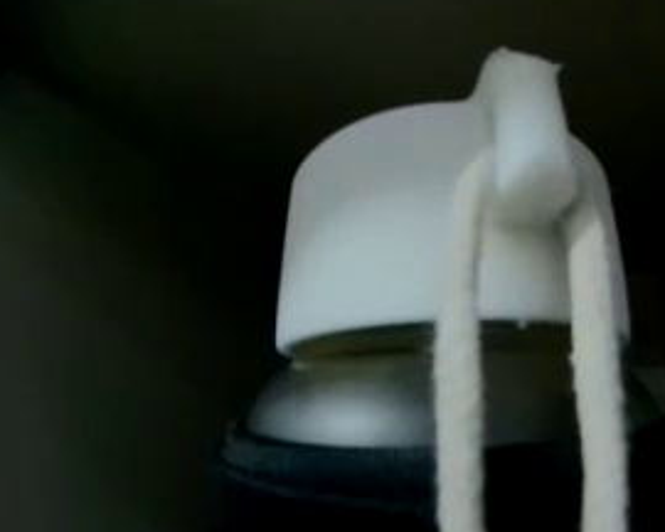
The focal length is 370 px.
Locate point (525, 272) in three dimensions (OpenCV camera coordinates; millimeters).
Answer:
(37, 0, 67)

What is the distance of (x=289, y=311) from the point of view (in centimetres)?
9.4

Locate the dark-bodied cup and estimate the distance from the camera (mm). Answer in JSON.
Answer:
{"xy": [382, 247], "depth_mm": 79}

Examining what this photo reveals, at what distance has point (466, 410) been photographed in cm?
5.4

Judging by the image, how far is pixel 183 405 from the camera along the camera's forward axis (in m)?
0.176

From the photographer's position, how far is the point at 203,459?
0.176 meters

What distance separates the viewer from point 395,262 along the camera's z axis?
7.6 centimetres

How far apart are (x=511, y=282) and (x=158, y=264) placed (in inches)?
6.35

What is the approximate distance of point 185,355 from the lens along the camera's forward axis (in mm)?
184

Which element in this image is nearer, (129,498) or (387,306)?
(387,306)

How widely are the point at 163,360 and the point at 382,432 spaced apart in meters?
0.139

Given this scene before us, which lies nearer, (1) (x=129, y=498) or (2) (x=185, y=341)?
(1) (x=129, y=498)

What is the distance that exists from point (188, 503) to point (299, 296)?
0.138m

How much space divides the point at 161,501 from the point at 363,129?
0.555 ft

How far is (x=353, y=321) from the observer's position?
76mm

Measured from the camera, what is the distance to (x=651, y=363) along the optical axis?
24.2 centimetres

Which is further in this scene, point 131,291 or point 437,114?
point 131,291

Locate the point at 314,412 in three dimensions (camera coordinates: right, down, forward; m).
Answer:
(-0.005, 0.030, 0.075)
